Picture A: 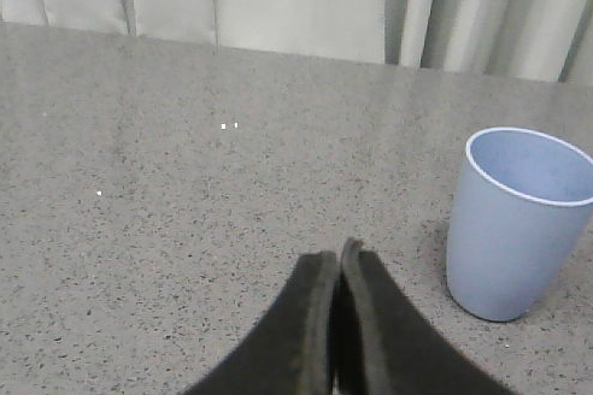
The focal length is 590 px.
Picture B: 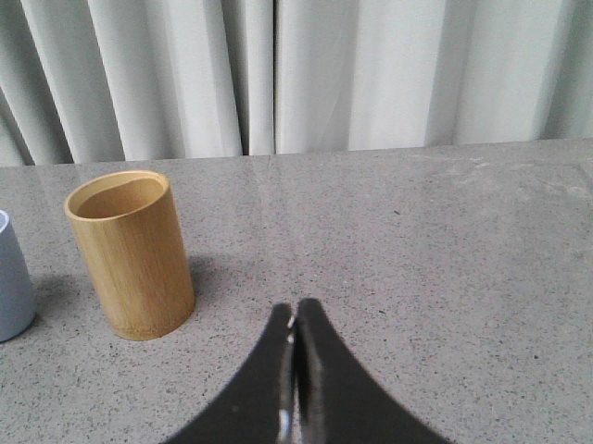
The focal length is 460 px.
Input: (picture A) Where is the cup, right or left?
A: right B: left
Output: A
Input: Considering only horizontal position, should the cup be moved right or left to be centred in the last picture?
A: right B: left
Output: A
